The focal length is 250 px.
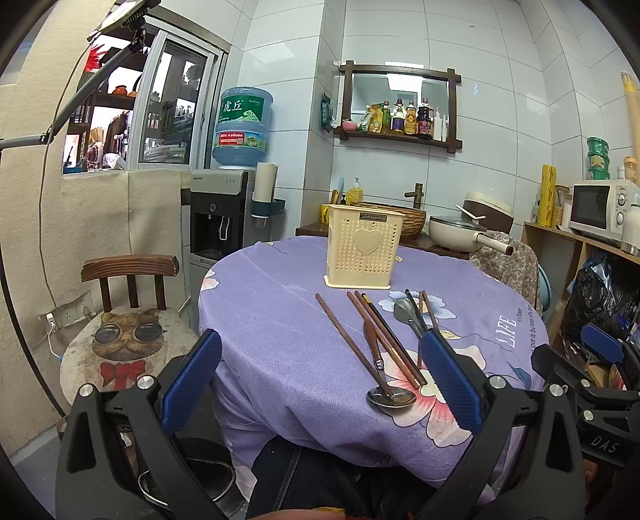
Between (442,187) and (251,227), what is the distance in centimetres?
108.6

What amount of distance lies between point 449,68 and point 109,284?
2.105 m

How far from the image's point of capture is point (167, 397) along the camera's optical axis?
0.198 ft

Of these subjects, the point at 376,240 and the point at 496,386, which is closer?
the point at 496,386

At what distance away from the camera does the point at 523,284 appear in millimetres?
823

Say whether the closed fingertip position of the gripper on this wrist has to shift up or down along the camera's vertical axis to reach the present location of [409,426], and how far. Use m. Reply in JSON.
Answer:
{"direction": "down", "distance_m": 0.120}

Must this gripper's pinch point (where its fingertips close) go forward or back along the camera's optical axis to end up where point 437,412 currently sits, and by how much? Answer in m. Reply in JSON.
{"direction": "forward", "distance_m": 0.054}

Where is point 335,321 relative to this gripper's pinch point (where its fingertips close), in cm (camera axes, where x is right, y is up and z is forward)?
(2.1, -5.6, 21.4)

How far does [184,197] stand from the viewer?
1025mm

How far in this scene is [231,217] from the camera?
3.241 ft

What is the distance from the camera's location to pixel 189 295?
116.6 cm

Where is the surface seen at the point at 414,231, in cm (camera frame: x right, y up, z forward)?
(43.0, 12.5, 106.9)

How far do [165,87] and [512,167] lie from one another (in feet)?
6.468

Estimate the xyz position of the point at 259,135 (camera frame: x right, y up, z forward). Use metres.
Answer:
(-0.279, 0.560, 1.000)

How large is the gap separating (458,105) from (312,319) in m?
1.542

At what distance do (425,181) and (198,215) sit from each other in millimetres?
1253

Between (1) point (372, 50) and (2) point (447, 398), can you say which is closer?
(2) point (447, 398)

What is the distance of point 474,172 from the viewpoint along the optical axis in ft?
3.927

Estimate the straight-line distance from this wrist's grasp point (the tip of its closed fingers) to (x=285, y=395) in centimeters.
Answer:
13.6

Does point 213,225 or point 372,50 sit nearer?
point 213,225

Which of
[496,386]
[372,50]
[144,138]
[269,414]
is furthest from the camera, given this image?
[372,50]

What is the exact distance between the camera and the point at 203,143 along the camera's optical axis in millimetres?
1082

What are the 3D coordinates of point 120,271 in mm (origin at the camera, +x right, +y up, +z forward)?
(-467, -29, 436)

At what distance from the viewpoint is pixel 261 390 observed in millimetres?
231

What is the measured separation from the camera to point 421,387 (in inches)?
8.61

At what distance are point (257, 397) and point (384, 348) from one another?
0.167 metres

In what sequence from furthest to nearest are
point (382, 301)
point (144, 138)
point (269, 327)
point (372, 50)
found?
point (372, 50), point (144, 138), point (382, 301), point (269, 327)
